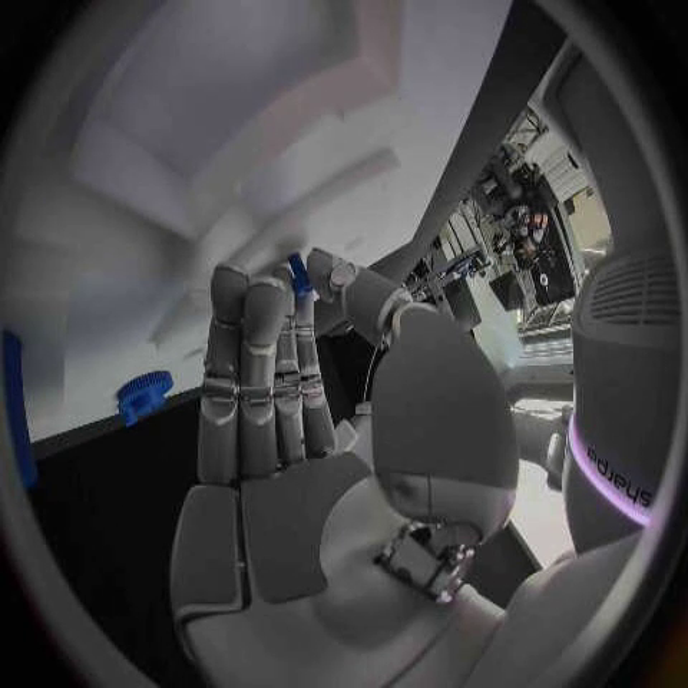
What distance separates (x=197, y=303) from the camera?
0.102m

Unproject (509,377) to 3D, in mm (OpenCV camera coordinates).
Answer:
(2935, 482, 2527)

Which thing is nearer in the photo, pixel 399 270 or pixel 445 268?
pixel 399 270

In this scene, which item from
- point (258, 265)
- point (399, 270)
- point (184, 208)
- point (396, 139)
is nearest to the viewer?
point (184, 208)

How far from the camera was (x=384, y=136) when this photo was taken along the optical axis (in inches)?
2.63

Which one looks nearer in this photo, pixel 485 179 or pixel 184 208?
pixel 184 208

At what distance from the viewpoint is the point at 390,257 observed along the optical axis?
10.20 inches

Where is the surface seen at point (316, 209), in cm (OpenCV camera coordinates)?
(-1.2, -5.5, 9.0)

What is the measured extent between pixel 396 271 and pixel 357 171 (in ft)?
1.037

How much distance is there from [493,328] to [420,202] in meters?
3.426

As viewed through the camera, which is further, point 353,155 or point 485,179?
point 485,179

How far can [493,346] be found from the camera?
2596 mm

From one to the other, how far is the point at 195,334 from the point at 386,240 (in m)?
0.191

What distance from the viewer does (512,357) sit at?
8.041 ft

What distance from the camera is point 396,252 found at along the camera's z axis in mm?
250

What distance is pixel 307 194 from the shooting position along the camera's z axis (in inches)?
3.09

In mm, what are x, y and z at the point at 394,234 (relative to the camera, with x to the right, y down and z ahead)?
(58, -90, 182)

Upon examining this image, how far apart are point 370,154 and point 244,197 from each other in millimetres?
59

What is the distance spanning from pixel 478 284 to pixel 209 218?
341.2cm

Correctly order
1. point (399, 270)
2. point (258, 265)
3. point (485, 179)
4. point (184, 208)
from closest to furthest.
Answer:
point (184, 208) → point (258, 265) → point (399, 270) → point (485, 179)

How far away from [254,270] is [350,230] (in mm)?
69

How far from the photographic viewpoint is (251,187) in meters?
0.060

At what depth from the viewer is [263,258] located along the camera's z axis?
0.328ft
